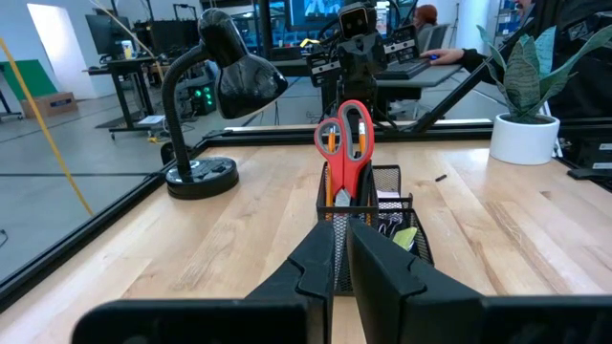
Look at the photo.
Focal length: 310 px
What is the range offset of the surface at (56, 129) behind the surface at (460, 275), in cm? 427.0 cm
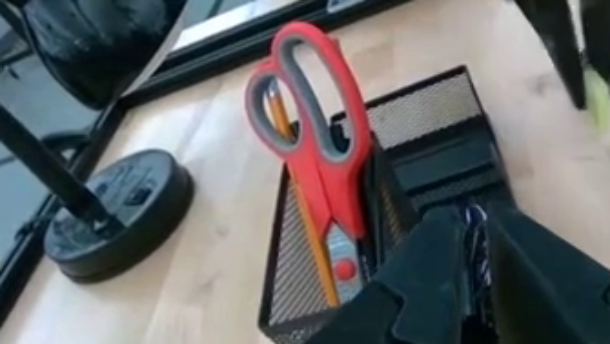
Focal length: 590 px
What is the range offset of the surface at (175, 241) behind the surface at (565, 42), in cm? 23.4 cm
